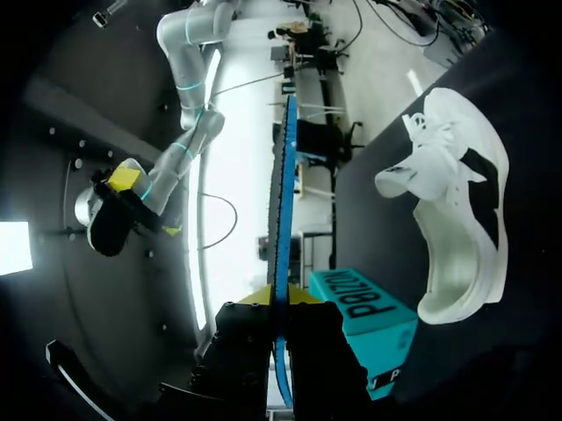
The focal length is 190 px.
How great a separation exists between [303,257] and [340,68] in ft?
10.385

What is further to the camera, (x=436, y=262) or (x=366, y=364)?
(x=366, y=364)

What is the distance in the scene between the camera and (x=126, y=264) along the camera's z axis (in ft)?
6.396

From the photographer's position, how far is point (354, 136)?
225.1 cm

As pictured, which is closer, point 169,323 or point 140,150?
point 140,150

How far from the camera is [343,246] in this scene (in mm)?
725

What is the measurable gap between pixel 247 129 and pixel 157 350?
4549 millimetres

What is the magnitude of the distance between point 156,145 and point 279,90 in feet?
8.619

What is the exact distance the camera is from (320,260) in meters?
3.173

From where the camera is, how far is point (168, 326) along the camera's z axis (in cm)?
266.0

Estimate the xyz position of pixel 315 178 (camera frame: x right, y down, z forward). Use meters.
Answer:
(0.601, -0.643, 3.163)

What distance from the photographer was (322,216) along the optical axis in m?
3.165

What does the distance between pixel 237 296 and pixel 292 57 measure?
475.9 cm

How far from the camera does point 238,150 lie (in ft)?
10.471

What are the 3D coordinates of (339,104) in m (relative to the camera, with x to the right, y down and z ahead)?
(1.001, -1.906, 2.677)

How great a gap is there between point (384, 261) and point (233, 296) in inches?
130.86

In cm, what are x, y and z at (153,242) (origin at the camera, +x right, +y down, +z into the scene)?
(-226.6, 48.3, 269.4)

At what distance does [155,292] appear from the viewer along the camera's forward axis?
2.618 meters

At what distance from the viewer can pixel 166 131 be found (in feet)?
9.178

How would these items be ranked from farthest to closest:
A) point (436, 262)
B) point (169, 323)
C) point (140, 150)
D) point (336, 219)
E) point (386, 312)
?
1. point (169, 323)
2. point (140, 150)
3. point (336, 219)
4. point (386, 312)
5. point (436, 262)

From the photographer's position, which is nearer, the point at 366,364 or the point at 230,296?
the point at 366,364

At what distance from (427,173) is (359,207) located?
47.6cm

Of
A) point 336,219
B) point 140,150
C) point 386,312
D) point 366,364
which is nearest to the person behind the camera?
point 366,364
